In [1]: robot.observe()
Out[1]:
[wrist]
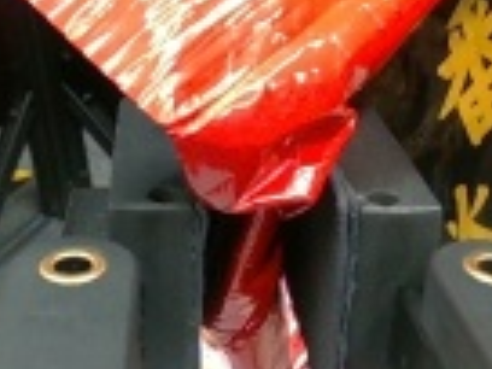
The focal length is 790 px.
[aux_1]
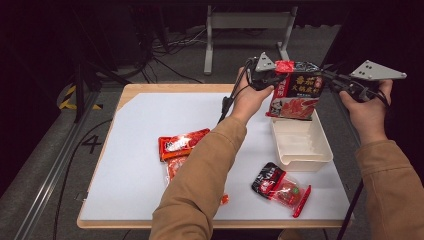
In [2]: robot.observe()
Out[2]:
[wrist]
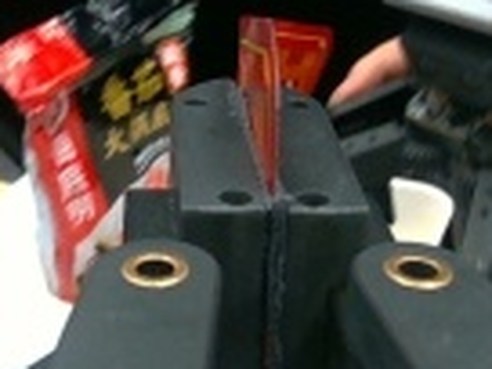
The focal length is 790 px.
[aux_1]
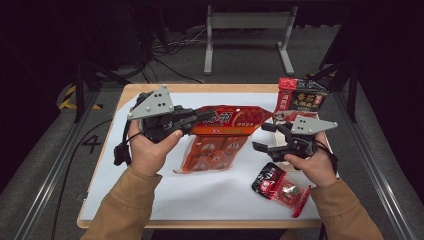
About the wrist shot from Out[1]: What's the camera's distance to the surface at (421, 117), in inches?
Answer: 5
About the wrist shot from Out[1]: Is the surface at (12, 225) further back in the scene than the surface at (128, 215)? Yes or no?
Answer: yes
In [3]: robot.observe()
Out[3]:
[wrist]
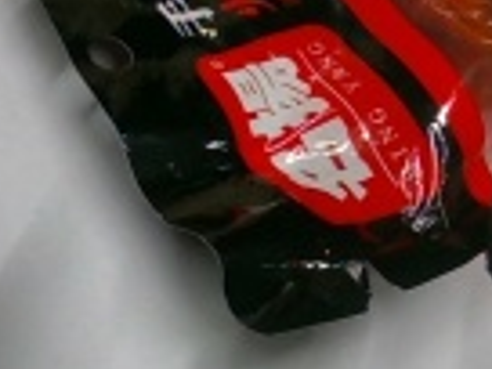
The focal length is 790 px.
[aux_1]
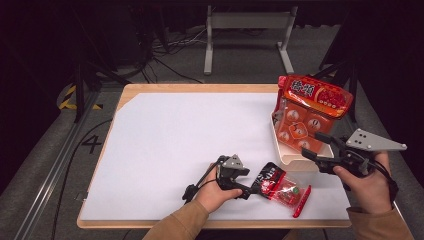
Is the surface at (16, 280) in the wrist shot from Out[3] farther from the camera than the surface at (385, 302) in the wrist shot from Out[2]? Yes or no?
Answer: yes
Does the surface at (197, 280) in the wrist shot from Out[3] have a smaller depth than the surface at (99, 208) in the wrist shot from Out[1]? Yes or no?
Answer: no
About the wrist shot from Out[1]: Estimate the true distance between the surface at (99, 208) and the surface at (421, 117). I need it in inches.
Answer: 2
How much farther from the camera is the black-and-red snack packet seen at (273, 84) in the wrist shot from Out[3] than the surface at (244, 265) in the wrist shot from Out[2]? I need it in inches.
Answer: 2
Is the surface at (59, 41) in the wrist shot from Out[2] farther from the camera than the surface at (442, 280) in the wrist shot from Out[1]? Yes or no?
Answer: yes
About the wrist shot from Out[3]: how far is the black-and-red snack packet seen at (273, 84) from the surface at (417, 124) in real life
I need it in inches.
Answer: 1
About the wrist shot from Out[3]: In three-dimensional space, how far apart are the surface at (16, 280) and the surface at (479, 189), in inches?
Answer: 3
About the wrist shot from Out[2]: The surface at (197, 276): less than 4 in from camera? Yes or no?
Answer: yes
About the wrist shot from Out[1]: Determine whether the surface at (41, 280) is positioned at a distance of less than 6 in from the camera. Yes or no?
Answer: yes
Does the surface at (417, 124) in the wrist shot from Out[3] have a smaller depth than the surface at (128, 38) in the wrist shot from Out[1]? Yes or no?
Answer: no
